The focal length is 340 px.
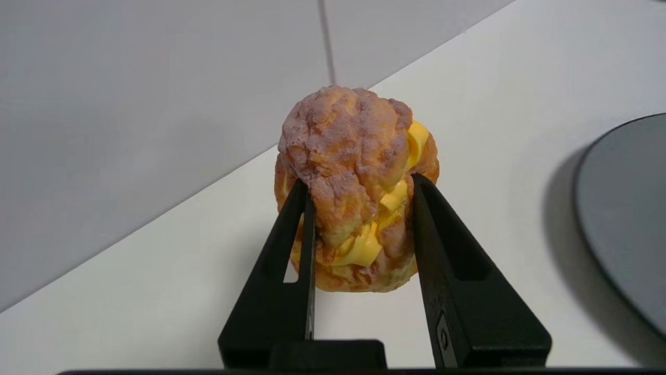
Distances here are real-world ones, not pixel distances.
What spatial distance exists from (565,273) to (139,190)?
1.070 ft

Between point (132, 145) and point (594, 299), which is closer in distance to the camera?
point (594, 299)

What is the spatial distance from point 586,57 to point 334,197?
396 mm

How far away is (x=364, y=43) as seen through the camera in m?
0.33

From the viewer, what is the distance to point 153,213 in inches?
11.72

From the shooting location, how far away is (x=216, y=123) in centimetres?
28.2

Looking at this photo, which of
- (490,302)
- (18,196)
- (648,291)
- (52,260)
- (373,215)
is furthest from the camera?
(52,260)

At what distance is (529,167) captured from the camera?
0.28 meters

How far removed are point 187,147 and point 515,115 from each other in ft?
0.98

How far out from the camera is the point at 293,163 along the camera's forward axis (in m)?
0.11

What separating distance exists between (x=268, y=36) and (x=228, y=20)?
3.5cm

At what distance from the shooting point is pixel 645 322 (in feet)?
0.60

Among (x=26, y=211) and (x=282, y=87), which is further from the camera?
(x=282, y=87)

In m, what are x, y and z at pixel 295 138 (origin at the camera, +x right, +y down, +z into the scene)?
(-0.011, -0.015, 0.110)

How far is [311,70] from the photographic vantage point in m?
0.31

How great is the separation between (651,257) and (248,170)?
0.31 m

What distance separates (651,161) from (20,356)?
1.614 feet

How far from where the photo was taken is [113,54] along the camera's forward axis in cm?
20.5

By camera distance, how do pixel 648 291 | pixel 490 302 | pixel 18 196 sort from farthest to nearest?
pixel 18 196
pixel 648 291
pixel 490 302

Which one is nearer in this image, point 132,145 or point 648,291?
point 648,291

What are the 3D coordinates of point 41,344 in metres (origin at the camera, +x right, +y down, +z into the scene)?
(-0.213, 0.118, 0.246)

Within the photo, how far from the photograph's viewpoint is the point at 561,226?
247 millimetres

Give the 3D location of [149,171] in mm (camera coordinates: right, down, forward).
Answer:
(-146, -11, 269)
